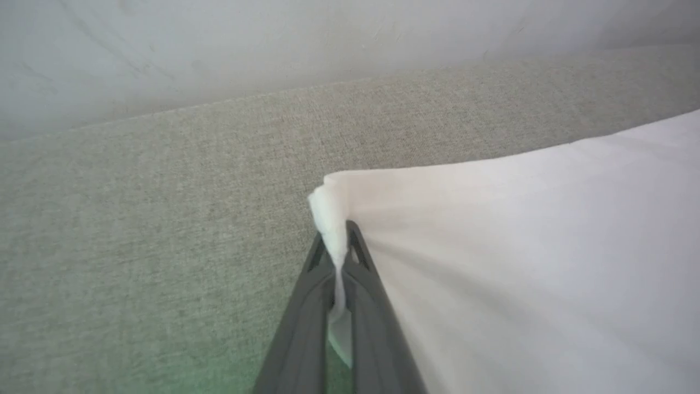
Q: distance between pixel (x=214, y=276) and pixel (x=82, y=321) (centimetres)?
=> I get 4.5 cm.
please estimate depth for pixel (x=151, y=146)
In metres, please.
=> About 0.118 m.
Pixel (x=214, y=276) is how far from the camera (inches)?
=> Roughly 3.7 in.
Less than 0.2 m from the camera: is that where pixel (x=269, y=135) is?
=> Yes
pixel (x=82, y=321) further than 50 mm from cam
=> Yes
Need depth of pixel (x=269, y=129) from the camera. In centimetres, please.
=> The depth is 12.7 cm.
